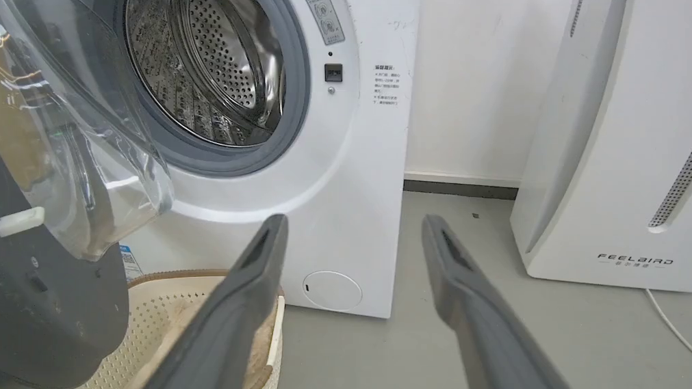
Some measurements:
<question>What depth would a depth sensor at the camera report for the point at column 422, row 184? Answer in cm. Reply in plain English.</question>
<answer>Its depth is about 104.0 centimeters.</answer>
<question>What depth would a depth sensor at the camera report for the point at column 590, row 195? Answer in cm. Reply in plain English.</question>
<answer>Its depth is about 59.7 centimeters.</answer>
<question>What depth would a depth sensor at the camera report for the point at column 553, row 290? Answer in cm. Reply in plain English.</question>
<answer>Its depth is about 73.1 centimeters.</answer>
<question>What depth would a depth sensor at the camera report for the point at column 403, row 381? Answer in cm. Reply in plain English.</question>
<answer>Its depth is about 57.4 centimeters.</answer>
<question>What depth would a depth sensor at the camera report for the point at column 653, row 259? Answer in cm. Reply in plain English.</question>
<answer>Its depth is about 64.9 centimeters.</answer>
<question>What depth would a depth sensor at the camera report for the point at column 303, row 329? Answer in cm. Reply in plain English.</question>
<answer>Its depth is about 66.4 centimeters.</answer>
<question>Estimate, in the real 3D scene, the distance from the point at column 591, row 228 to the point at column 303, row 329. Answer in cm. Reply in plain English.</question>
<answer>Best guess: 59.5 centimeters.</answer>
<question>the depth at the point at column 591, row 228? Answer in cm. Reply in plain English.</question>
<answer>Looks like 63.9 centimeters.</answer>
